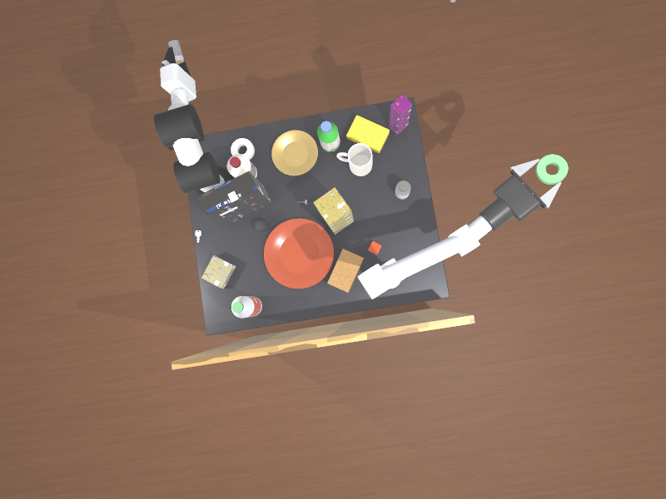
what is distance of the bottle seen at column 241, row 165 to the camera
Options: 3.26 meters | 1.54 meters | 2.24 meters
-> 1.54 meters
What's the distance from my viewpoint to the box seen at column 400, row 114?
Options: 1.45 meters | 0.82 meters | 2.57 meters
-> 1.45 meters
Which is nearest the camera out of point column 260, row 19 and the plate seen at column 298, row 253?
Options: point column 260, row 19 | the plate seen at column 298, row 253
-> the plate seen at column 298, row 253
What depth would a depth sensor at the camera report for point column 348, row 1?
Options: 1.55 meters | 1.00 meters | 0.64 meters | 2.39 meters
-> 2.39 meters
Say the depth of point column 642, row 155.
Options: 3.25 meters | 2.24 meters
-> 2.24 meters
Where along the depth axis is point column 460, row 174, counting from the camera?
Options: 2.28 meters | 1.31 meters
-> 2.28 meters
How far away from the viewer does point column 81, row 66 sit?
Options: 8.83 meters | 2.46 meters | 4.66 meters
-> 2.46 meters
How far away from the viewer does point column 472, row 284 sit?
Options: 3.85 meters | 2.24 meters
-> 2.24 meters
